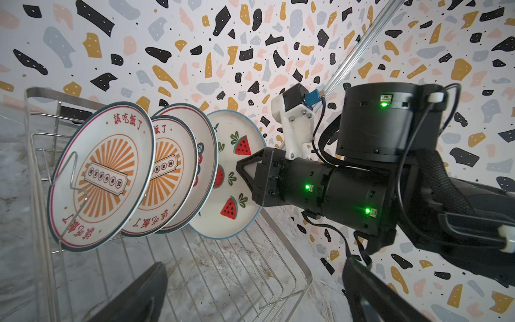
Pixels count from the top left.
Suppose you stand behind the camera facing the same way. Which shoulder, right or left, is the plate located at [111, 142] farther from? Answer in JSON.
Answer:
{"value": "right"}
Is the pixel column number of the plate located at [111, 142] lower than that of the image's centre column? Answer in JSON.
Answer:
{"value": "yes"}
